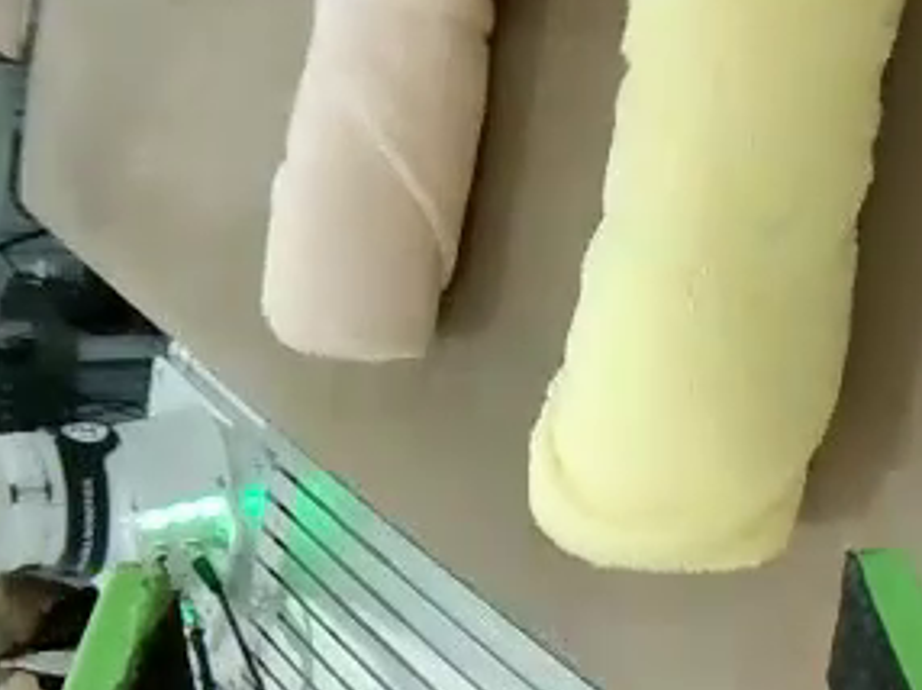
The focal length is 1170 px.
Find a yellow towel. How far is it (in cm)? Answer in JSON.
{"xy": [739, 233], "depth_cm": 29.8}
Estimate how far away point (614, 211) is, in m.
0.316
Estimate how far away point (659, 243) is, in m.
0.304
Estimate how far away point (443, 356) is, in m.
0.490
